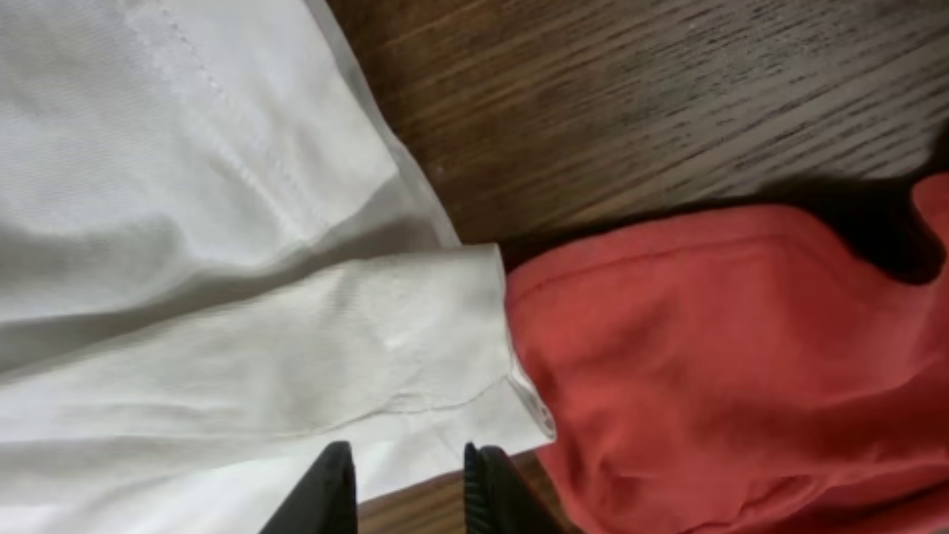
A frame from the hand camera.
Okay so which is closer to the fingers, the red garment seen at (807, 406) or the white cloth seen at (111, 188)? the white cloth
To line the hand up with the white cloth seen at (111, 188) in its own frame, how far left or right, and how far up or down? 5.6 cm to the left, 3.2 cm up
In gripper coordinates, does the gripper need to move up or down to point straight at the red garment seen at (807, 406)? down
